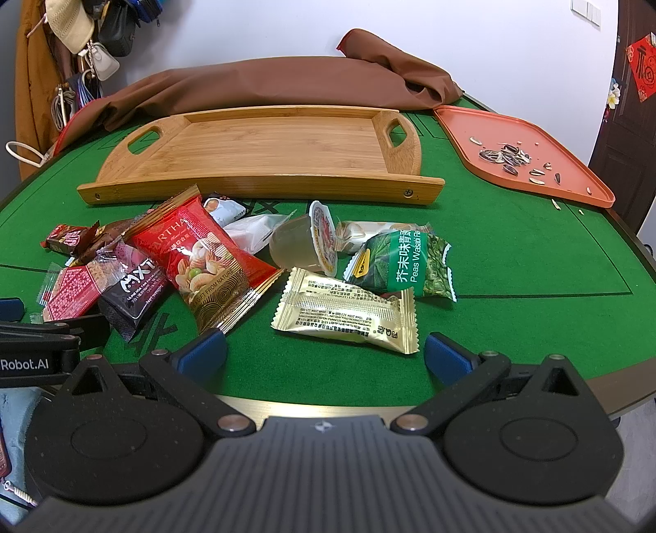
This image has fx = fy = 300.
When point (559,87) and point (140,386) are compared by distance to the camera, the closer is point (140,386).
Of point (178,25) and point (387,193), the camera is closer to point (387,193).
Looking at point (252,457) and point (571,292), the camera sits closer to point (252,457).
Looking through the camera, point (106,381) is about 6.2 cm away.
